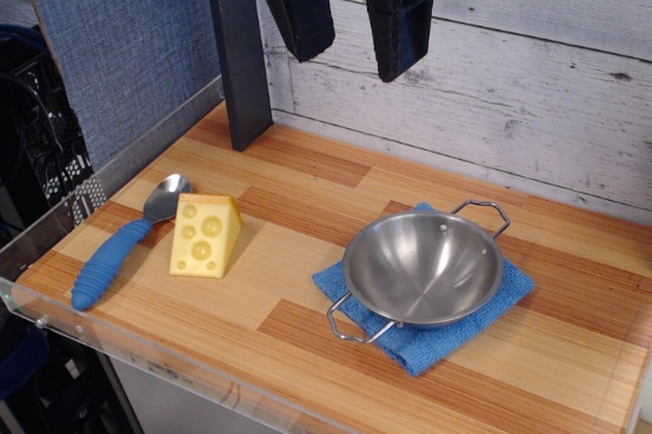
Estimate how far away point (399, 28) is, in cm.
29.6
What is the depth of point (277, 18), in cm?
33.7
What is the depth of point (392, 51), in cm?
30.4
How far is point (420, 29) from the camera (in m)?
0.32
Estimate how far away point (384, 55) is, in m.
0.31
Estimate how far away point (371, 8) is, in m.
0.29
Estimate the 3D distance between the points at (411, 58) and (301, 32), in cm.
5.9
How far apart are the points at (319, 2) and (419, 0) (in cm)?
6.8
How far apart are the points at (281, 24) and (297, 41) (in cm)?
1.1
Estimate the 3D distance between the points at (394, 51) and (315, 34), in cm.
6.4
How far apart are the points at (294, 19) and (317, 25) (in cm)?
1.6
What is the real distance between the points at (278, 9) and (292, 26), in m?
0.01
